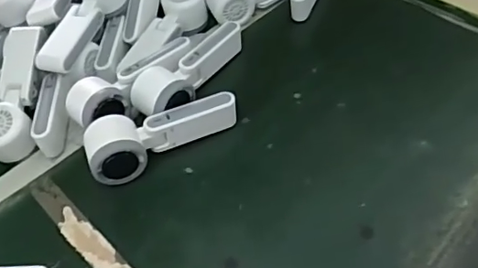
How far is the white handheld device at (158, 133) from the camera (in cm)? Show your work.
Edge pixels: (84, 151), (237, 119)
True size ≈ 17.0 cm
Size in the image = √((237 - 84)² + (151 - 119)²) = 156 px
Focal length ≈ 520 px
Depth = focal length · true size / size in the image = 520 · 17.0 / 156 = 56.7 cm
